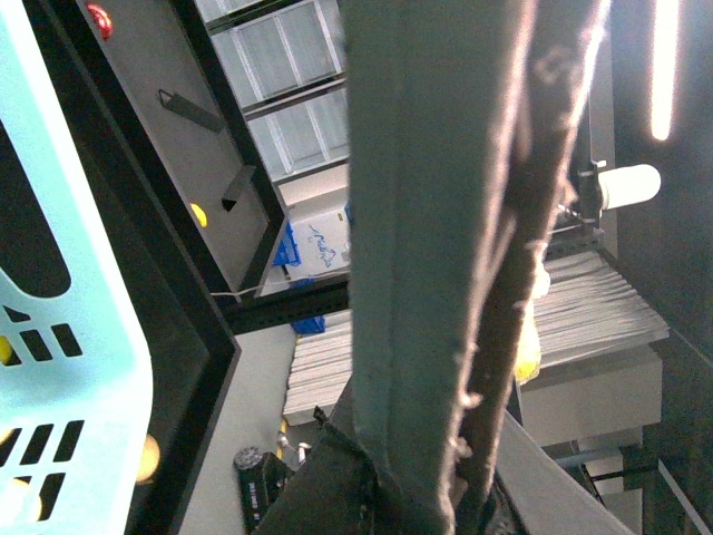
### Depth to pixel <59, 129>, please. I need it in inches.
7.7 in

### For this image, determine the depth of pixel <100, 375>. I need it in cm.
24.3 cm

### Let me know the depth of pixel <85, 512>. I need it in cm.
20.2 cm

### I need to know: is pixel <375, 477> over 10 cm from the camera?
nope

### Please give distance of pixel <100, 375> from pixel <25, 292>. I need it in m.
0.058 m

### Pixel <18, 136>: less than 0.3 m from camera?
yep

